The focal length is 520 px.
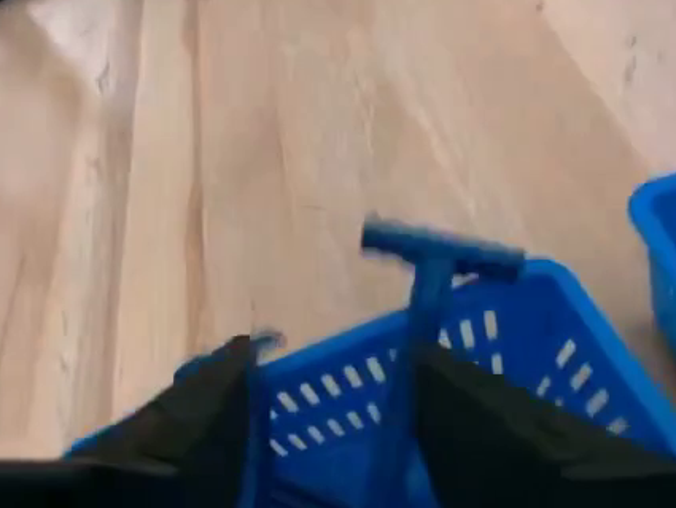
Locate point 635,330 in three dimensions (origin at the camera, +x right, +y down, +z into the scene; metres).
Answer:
(0.098, 0.026, 0.182)

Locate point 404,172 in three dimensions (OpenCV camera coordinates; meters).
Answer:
(0.030, -0.037, 0.241)

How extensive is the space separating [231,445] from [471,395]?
0.122ft

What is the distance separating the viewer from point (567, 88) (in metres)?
0.242

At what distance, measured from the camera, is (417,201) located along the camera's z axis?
0.757 ft

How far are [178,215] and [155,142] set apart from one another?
66 mm

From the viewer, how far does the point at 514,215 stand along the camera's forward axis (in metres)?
0.216

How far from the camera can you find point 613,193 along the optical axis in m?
0.211

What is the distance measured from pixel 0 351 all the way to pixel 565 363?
0.850 feet

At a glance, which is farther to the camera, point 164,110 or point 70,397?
point 164,110

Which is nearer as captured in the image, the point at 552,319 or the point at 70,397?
the point at 552,319

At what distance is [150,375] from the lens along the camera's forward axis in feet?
0.718

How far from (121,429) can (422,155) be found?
204mm

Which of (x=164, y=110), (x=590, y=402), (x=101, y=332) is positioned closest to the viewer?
(x=590, y=402)

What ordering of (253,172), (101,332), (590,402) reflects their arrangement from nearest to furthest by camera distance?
(590,402) → (101,332) → (253,172)

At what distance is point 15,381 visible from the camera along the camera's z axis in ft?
0.773

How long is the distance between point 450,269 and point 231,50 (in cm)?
25.3

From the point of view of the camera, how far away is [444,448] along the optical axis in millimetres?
87

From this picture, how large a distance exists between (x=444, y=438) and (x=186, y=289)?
6.95 inches

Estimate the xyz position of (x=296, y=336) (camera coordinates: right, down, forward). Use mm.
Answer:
(-18, 34, 211)

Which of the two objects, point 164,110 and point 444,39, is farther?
point 164,110

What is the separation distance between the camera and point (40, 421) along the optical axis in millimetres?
220

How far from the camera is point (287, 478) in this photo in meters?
0.171
